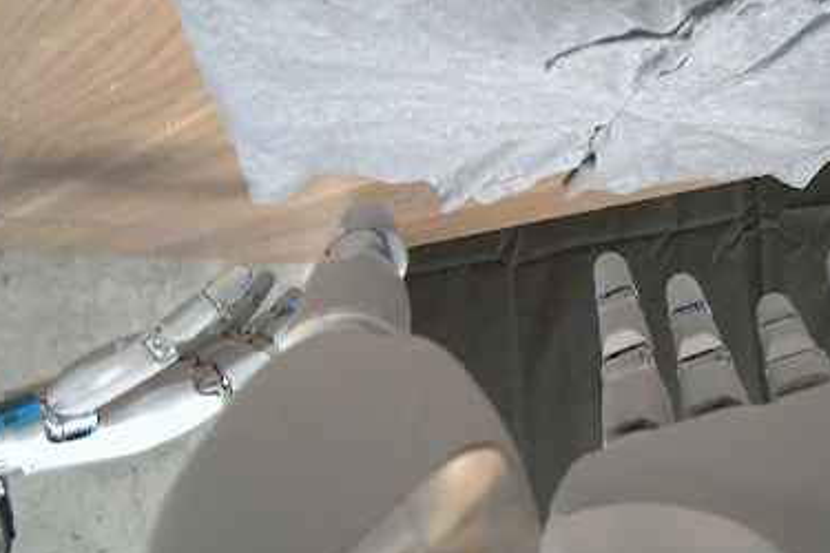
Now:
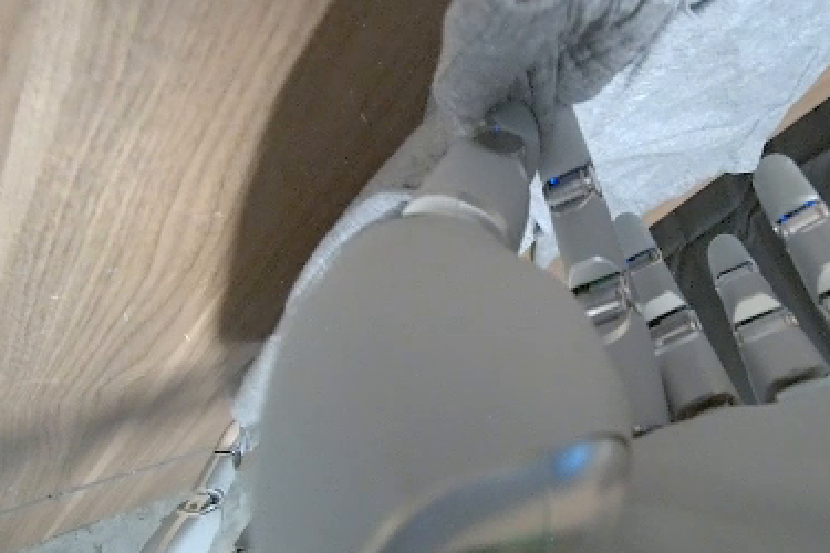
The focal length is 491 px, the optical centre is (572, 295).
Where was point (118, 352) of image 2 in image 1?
[92, 115]
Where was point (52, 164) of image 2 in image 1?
out of view
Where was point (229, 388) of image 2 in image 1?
[196, 191]
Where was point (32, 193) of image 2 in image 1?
out of view
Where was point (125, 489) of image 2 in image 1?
[50, 234]
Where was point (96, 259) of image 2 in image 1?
[102, 24]
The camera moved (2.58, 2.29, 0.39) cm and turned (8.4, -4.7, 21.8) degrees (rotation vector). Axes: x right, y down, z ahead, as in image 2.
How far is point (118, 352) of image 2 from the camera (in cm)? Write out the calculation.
Match in image 1: (92, 115)
Lens distortion: small, but non-square pixels can throw off triangulation
Depth ~ 35.5 cm
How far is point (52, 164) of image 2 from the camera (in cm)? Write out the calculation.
Match in image 1: out of view, so can't triangulate
Depth ~ 20.7 cm
